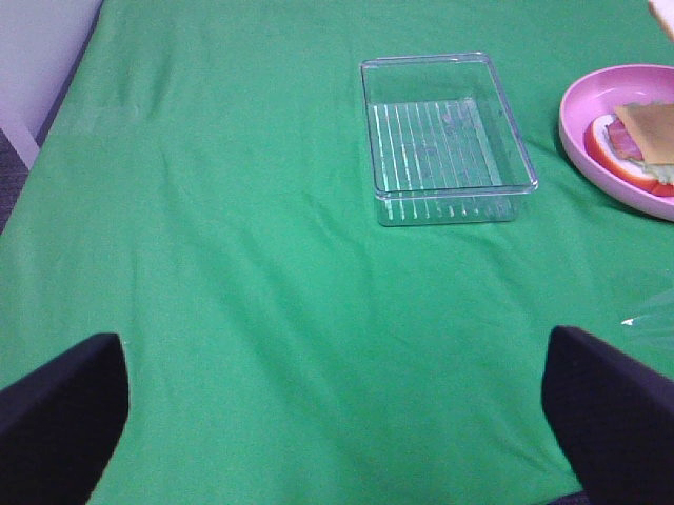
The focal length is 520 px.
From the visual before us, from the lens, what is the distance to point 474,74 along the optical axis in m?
0.547

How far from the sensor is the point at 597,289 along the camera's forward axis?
1.354 ft

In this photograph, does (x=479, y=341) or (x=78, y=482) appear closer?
(x=78, y=482)

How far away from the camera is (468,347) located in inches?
15.12

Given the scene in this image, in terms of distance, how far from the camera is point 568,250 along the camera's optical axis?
1.436 ft

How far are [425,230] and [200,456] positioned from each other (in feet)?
0.817

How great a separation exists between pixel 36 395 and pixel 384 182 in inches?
16.62

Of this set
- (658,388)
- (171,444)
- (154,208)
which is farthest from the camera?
(154,208)

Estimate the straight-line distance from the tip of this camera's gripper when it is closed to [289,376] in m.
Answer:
0.265

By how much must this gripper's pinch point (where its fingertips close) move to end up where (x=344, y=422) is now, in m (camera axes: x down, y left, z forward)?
(0.099, -0.007, 0.232)

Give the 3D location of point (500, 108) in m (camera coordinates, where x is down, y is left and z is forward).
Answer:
(-0.114, -0.157, 0.493)

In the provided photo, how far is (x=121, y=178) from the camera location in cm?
50.3

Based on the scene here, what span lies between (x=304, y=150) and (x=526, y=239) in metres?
0.226

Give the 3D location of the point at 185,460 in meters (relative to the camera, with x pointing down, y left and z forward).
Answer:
(0.150, 0.097, 0.340)

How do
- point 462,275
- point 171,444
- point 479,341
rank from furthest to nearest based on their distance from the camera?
point 462,275, point 479,341, point 171,444

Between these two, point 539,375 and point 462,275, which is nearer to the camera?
point 539,375

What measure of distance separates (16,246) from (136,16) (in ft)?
1.245

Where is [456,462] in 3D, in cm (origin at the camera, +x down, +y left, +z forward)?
(14.9, -7.8, 33.5)

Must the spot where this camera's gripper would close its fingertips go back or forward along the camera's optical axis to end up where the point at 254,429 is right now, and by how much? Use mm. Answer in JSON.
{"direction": "forward", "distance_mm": 230}

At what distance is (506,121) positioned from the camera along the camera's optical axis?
0.479m

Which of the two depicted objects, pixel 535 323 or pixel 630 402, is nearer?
pixel 630 402

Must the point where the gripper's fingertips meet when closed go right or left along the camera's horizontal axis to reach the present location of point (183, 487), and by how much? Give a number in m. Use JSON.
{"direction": "left", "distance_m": 0.095}

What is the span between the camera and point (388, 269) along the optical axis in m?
0.429

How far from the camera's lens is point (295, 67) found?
612 millimetres

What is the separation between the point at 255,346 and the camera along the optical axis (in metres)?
0.389

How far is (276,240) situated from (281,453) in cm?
17.6

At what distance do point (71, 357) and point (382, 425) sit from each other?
0.927ft
